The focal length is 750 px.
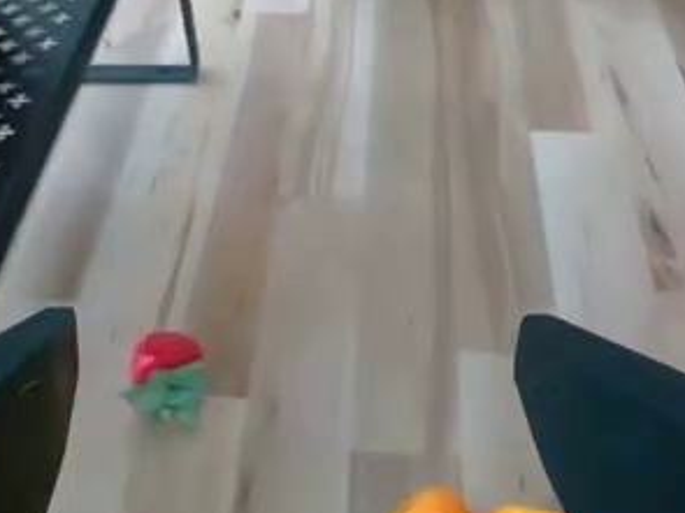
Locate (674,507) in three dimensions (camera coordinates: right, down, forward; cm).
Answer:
(3.3, 2.5, 8.2)

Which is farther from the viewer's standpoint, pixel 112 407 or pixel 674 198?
pixel 674 198

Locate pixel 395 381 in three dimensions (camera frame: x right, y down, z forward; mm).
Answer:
(22, 54, 334)

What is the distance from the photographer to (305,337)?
0.347 meters

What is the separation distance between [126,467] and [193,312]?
0.081 metres

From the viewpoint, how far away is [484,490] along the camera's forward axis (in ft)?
0.998

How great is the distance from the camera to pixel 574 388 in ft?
0.318

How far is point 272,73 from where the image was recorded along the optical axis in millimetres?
470

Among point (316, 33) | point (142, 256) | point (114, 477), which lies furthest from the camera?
point (316, 33)

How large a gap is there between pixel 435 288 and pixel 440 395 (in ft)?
0.185

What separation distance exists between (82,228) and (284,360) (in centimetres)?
13.7

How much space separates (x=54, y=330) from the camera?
0.308 feet

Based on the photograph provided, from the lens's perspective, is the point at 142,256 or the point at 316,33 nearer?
the point at 142,256

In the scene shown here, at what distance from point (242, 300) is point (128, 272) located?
0.201 ft

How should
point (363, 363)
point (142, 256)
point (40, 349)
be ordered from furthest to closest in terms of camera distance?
1. point (142, 256)
2. point (363, 363)
3. point (40, 349)

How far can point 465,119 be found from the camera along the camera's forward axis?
441 mm

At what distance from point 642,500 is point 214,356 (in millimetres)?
270

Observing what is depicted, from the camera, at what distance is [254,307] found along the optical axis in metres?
0.357

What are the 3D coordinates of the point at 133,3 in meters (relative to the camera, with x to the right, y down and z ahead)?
(-0.150, -0.182, 0.520)

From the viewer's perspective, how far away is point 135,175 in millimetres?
413

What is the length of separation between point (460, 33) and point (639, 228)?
0.179m

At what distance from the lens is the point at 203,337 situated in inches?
13.61

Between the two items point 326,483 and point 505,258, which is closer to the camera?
point 326,483
